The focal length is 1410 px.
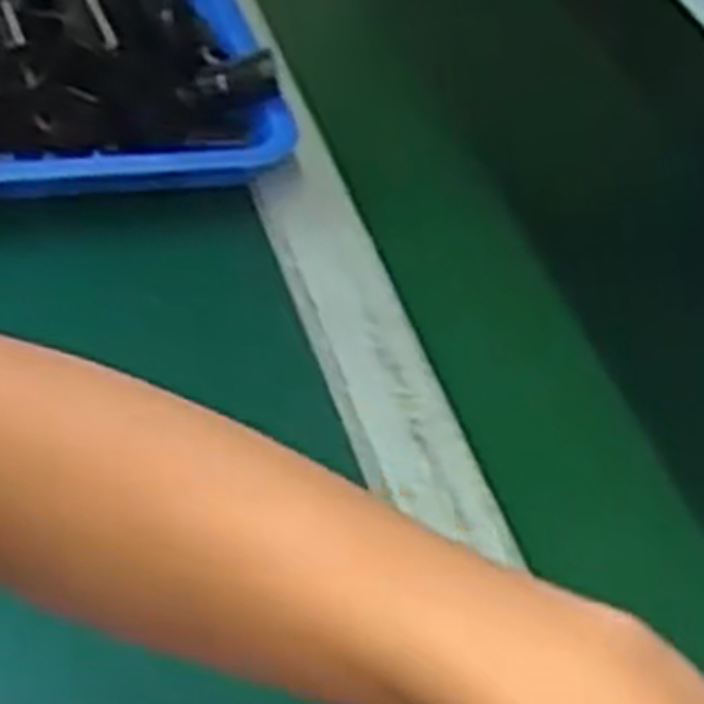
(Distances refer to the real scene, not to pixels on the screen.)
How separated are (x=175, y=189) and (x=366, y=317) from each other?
13.0 cm

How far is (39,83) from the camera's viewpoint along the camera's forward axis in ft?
2.510

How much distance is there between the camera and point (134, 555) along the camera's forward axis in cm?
36.7

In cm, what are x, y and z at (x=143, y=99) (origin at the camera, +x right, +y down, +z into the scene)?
(-11.7, -14.0, 78.9)

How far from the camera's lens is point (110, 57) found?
0.788m

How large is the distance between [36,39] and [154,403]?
0.448m

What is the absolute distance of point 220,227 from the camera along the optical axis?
0.770 m

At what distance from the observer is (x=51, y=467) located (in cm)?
37.8

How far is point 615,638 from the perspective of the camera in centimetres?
33.2

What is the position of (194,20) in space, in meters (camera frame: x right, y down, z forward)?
(-0.100, -0.209, 0.900)

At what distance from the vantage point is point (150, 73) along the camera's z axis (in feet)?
2.598

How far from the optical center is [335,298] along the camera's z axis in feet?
2.397

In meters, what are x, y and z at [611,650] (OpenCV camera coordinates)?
(0.059, 0.069, 0.328)

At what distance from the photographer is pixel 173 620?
368 mm
